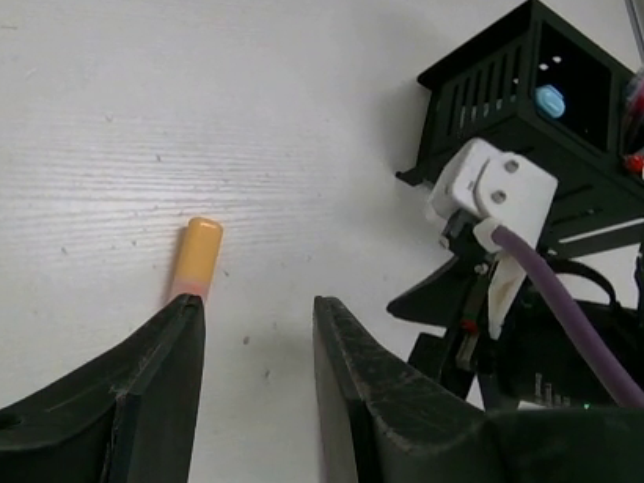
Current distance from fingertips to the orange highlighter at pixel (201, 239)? Distance is 25.3 centimetres.
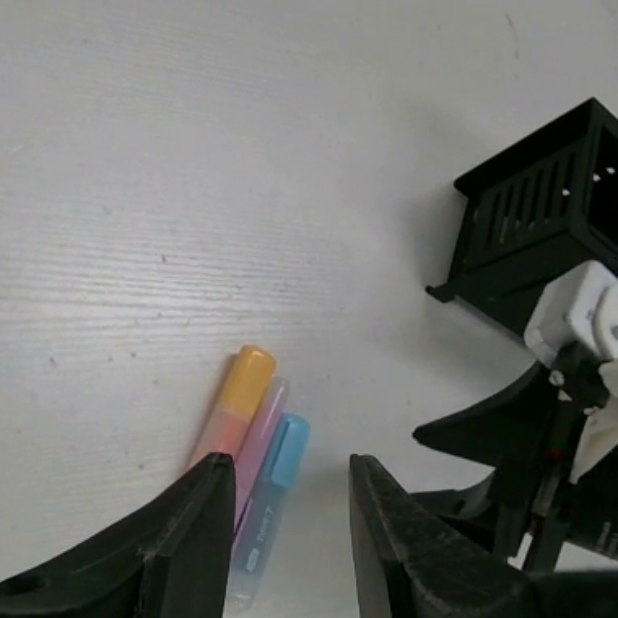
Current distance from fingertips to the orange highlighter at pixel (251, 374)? Distance is 23.2 centimetres.
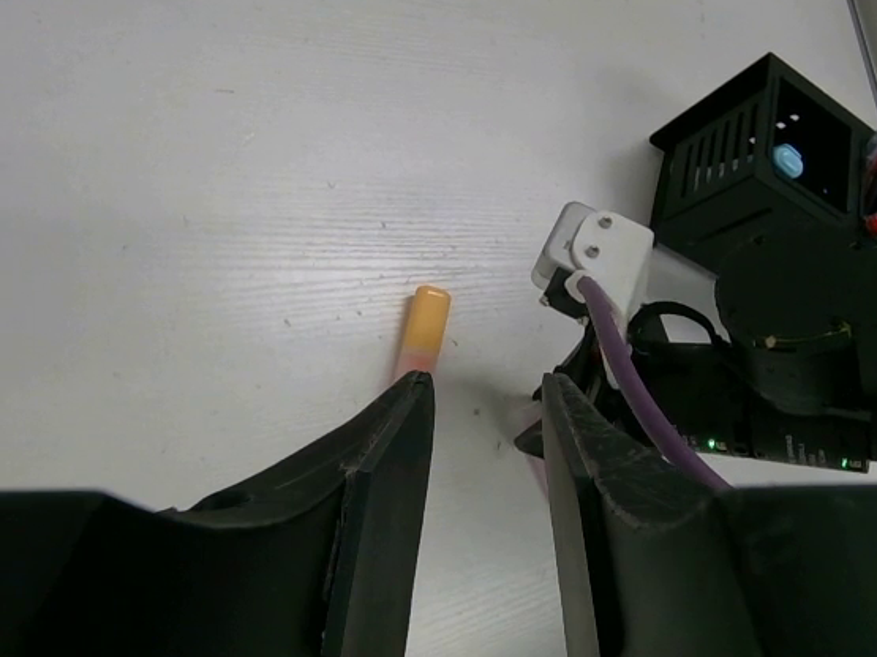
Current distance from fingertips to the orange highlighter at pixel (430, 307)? Distance is 24.4 centimetres.
